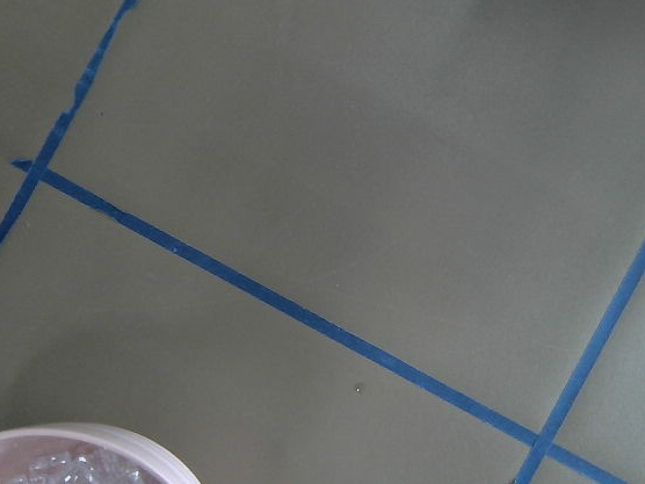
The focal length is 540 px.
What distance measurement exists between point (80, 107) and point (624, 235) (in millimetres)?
390

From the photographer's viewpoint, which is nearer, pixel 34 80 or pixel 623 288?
pixel 623 288

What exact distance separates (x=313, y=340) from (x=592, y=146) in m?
0.235

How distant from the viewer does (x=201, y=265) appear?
37.7cm

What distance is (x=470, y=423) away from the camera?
36.4 centimetres

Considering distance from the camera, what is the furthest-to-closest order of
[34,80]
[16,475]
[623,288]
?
[34,80] > [623,288] > [16,475]

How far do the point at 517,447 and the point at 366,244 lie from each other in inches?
6.88

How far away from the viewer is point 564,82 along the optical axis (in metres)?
0.371

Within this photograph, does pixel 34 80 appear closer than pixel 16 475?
No

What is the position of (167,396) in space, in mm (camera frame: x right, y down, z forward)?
(-108, 107, 374)

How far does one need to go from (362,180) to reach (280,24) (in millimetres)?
124

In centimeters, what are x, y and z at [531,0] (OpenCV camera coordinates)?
(14.6, -16.9, 37.5)

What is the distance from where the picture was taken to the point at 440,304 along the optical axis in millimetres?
369

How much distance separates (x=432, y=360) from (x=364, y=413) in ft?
0.195

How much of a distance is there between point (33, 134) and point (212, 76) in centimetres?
13.4

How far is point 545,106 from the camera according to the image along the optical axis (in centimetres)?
37.1

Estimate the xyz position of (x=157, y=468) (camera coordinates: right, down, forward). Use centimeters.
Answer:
(-8.7, 11.9, 28.2)

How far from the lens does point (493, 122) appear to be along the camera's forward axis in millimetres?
372

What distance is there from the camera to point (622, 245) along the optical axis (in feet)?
1.198

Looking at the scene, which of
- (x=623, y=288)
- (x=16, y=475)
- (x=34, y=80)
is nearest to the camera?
(x=16, y=475)

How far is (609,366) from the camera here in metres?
0.362

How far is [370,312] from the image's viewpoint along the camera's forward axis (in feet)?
1.216
